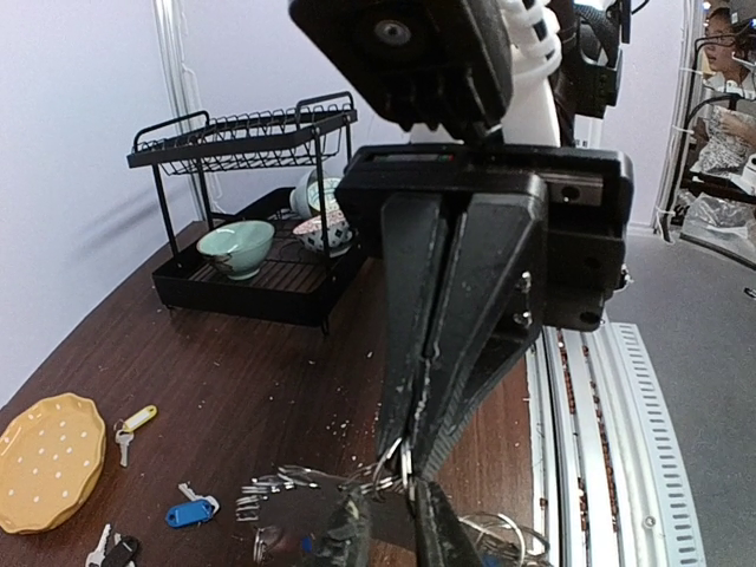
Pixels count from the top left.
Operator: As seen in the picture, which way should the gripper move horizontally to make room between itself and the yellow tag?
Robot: right
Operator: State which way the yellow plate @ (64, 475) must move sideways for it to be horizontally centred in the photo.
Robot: right
